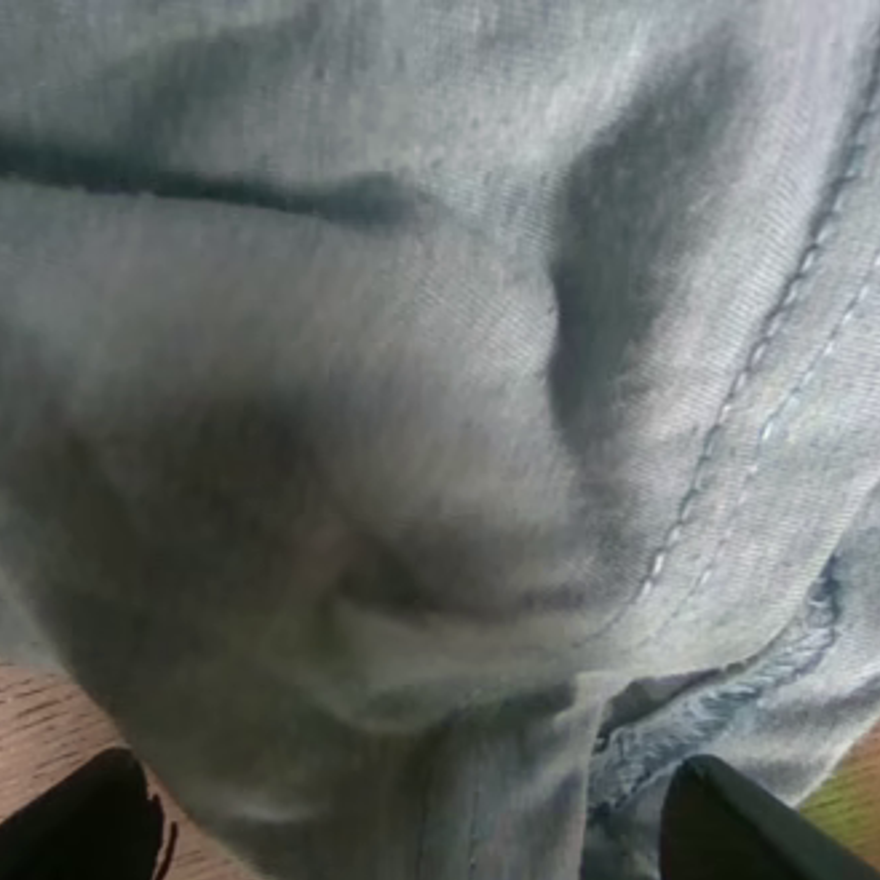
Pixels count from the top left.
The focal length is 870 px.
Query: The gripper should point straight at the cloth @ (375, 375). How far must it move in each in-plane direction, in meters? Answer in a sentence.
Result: In its own frame, the gripper should go toward the cloth by 0.003 m to the left and 0.047 m up.
